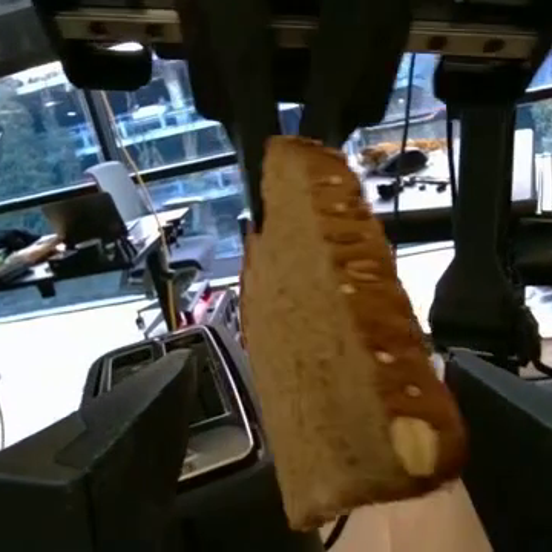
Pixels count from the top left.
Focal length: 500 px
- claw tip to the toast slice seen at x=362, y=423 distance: 1.1 inches
